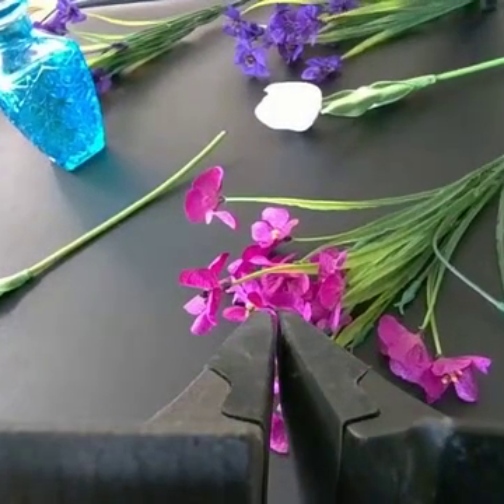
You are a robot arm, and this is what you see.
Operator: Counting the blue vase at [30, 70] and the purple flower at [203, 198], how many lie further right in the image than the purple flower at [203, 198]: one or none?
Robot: None
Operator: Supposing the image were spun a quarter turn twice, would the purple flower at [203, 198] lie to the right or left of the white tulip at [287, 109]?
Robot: Right
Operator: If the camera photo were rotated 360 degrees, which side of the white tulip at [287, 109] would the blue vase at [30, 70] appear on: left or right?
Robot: Left
